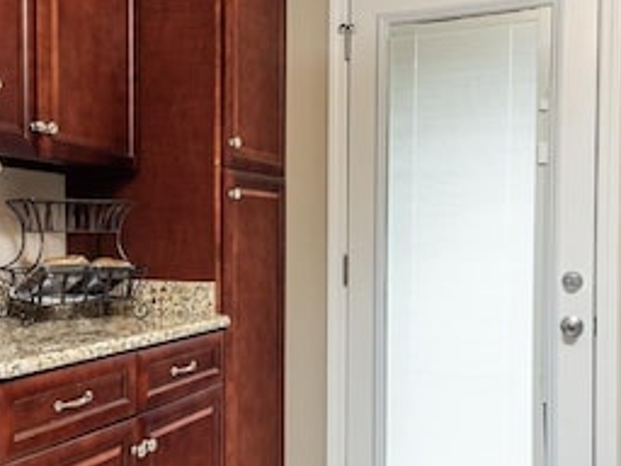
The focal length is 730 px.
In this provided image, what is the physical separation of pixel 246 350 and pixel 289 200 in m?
0.62

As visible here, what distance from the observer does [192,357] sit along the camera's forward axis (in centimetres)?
216

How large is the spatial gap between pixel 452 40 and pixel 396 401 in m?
1.26

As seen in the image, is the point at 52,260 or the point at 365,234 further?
the point at 365,234

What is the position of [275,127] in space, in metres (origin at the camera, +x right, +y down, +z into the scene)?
(-0.13, -0.37, 2.71)

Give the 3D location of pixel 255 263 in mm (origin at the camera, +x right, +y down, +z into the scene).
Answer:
(-191, 113, 2553)

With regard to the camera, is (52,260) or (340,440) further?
(340,440)

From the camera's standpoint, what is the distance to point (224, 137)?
2.36 metres

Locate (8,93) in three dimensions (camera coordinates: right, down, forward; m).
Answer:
(-0.79, -0.36, 1.95)

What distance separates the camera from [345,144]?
8.74ft

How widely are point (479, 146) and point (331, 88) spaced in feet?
1.90

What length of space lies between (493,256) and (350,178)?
0.58 meters

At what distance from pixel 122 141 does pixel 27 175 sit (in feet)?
1.10

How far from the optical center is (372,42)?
104 inches

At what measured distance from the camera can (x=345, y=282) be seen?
2649 millimetres

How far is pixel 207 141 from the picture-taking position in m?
2.35

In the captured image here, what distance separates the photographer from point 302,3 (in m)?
2.79

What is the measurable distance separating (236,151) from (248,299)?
499mm

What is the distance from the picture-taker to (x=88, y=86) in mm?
2227

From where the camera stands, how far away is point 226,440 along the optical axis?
7.64ft
